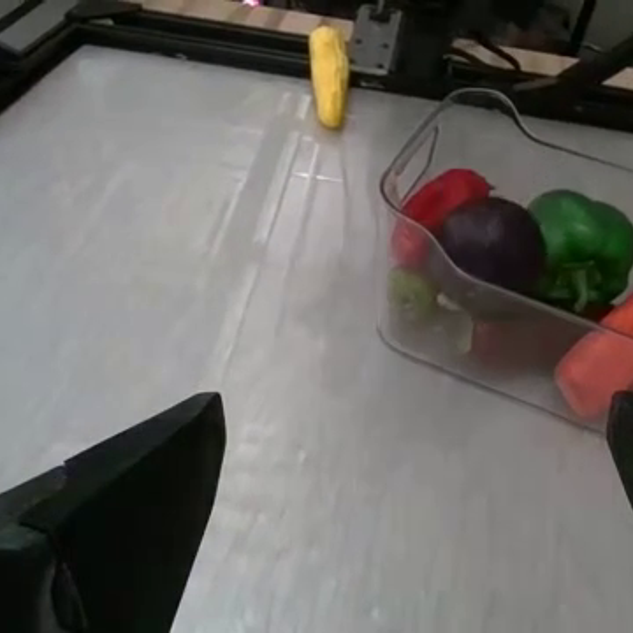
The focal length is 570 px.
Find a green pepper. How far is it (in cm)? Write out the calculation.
Location: (588, 229)
Opposite edges: (581, 194), (588, 303)
Size in the image = sqrt((588 - 581)**2 + (303 - 194)**2) = 109 px
Real size ~ 6.9 cm
Distance = focal length * real size / size in the image = 570 * 6.9 / 109 = 36.1 cm
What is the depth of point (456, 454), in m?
0.316
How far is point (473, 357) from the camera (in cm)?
34.3
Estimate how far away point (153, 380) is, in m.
0.327
